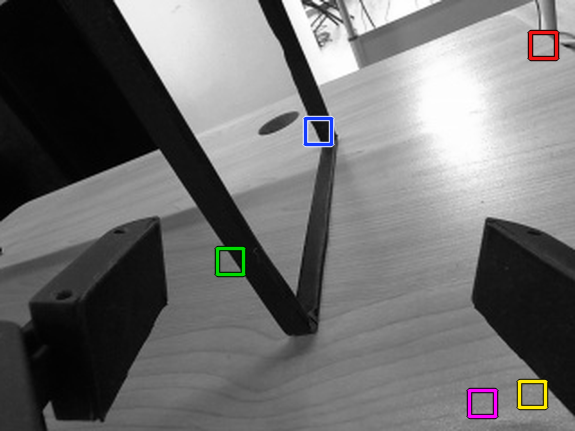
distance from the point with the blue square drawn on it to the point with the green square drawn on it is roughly 13.6 centimeters
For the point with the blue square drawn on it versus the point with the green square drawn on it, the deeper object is the point with the blue square drawn on it.
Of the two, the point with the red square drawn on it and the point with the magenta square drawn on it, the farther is the point with the red square drawn on it.
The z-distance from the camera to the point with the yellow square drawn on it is 11.6 centimeters.
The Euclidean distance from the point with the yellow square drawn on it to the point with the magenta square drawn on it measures 1.4 centimeters.
